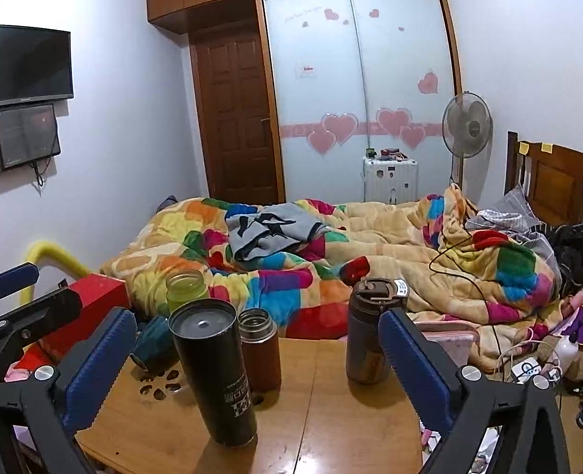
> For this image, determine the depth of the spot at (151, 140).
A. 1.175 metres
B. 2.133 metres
B
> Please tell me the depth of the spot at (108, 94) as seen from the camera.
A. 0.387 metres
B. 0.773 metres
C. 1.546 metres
C
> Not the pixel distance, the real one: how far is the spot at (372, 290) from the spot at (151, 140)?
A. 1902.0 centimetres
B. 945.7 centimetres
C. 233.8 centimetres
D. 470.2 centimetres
C
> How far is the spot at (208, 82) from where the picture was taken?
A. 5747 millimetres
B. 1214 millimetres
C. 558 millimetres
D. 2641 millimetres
D
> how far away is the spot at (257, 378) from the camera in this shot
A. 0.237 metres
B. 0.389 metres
B
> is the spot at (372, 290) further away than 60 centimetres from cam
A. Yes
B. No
B
